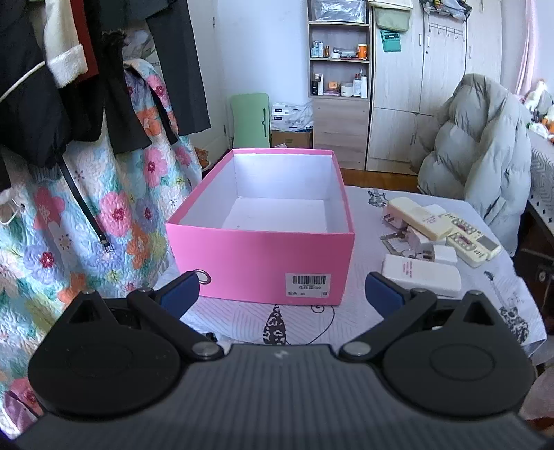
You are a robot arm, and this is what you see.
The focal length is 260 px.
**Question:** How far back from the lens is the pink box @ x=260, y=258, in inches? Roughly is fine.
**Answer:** approximately 11 inches

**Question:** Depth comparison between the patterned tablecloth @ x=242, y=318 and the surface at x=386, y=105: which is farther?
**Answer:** the surface at x=386, y=105

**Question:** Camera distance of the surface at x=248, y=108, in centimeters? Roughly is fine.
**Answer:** approximately 233 centimeters

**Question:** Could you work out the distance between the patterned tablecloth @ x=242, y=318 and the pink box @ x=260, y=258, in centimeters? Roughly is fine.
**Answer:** approximately 8 centimeters

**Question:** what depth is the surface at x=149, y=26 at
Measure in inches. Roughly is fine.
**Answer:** approximately 27 inches

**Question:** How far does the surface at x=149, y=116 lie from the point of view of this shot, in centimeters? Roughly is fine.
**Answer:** approximately 94 centimeters

